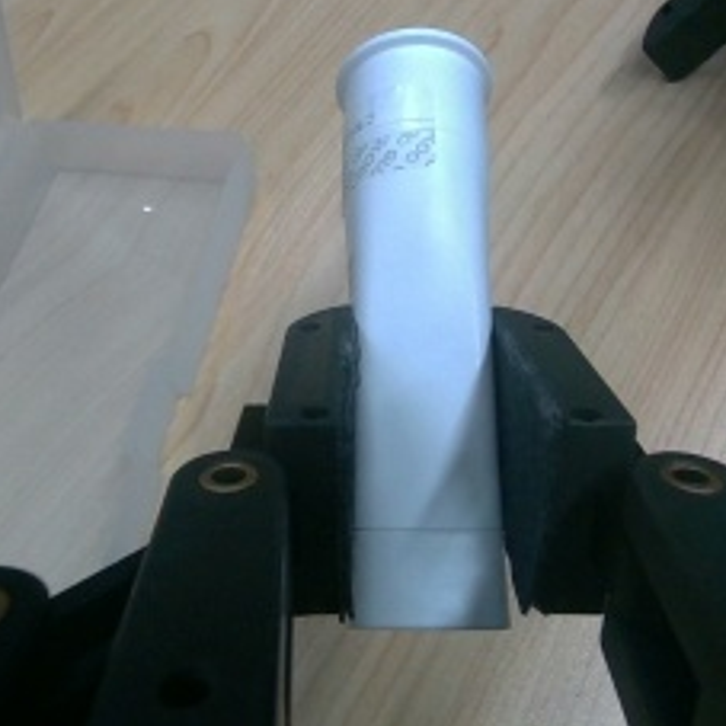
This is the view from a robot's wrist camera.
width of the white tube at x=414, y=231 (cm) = 1.8
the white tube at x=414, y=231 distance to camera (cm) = 9.7
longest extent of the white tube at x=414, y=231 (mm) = 86
